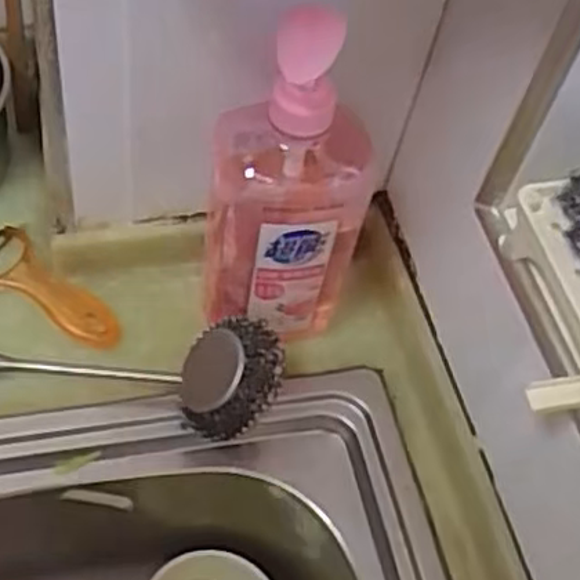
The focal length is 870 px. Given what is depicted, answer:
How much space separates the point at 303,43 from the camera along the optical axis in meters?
0.429

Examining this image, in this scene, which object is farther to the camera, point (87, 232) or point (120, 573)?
point (120, 573)

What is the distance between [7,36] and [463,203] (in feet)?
1.358

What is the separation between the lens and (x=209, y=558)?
697mm

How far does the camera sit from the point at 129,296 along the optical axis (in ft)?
2.117

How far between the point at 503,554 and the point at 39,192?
43.4 cm

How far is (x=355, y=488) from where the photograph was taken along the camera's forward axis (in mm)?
618

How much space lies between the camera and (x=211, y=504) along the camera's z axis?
707 millimetres

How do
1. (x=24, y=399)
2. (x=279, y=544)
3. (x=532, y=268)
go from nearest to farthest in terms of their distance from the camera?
(x=532, y=268), (x=24, y=399), (x=279, y=544)

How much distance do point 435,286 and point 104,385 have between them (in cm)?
25.1

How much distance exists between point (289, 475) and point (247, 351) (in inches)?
4.32

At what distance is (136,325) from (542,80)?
1.064 feet

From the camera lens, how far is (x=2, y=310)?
632 mm

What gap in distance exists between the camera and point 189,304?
0.642 m

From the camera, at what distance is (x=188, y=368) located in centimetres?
60.0

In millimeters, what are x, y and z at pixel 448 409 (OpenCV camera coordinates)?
(104, 79, 601)

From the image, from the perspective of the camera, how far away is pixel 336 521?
0.612 meters

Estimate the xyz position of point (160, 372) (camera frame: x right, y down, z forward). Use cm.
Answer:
(-9.0, 5.7, 59.8)

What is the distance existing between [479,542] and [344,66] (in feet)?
1.007

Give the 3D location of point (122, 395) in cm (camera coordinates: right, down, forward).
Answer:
(-11.6, 7.3, 59.5)

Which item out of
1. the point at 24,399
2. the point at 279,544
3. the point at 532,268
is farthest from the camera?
the point at 279,544

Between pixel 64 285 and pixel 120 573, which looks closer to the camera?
pixel 64 285
